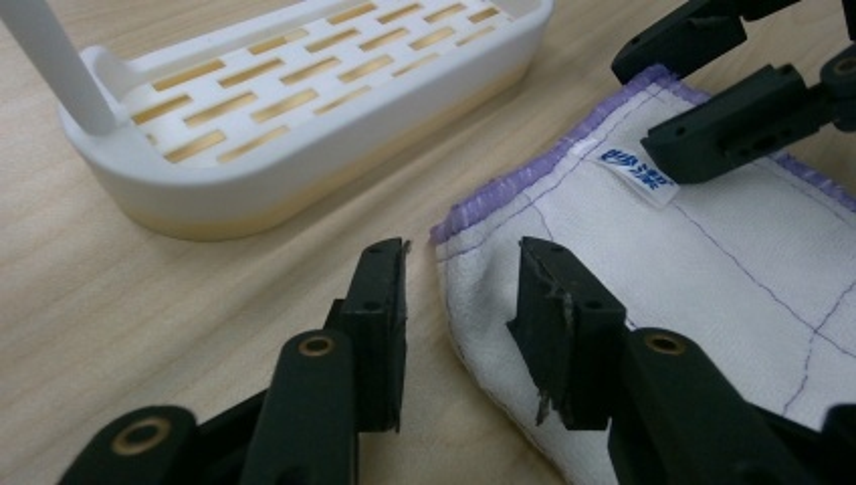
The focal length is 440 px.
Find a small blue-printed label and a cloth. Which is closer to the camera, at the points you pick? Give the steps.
Small blue-printed label: at (634, 166), depth: about 13.7 cm
Cloth: at (725, 265), depth: about 11.5 cm
Depths: 11.5 < 13.7
Closer to the camera: cloth
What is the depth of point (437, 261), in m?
0.124
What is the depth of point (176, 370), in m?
0.100
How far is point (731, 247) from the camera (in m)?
0.119
